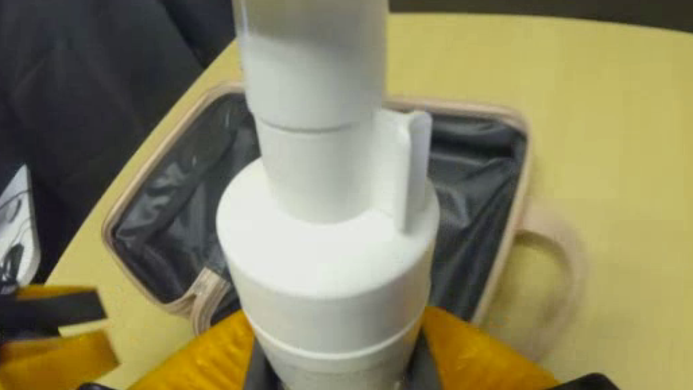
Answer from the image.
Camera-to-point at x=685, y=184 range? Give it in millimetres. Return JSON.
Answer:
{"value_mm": 340}
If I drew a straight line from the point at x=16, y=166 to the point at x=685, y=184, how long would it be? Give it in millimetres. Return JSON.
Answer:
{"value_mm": 1278}
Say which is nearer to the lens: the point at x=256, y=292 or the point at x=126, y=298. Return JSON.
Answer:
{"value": "point at x=256, y=292"}
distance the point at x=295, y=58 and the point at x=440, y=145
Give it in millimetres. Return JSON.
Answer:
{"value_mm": 375}
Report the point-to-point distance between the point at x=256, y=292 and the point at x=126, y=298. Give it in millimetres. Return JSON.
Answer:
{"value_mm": 477}
